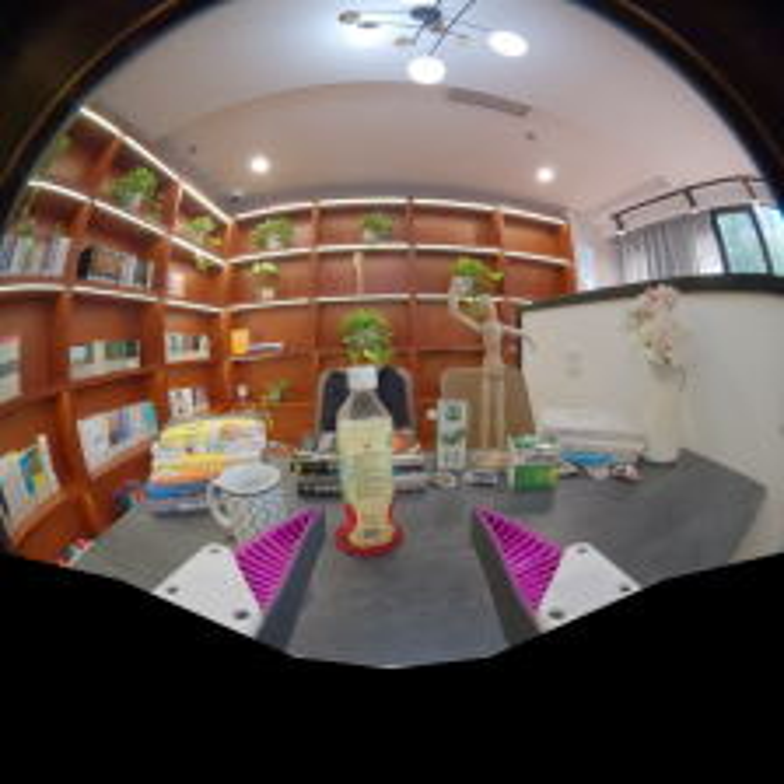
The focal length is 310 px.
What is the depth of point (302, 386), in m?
2.670
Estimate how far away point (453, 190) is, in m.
2.386
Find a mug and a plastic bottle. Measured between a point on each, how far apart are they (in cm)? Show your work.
Mug: at (250, 502), depth: about 29.7 cm
Plastic bottle: at (362, 421), depth: about 31.8 cm
Gap in the image plane: about 15.6 cm
Depth gap = 31.8 - 29.7 = 2.1 cm
Straight-line distance = sqrt(gap in the image plane^2 + depth gap^2) = sqrt(15.6^2 + 2.1^2) = 15.7 cm
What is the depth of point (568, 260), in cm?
251.4
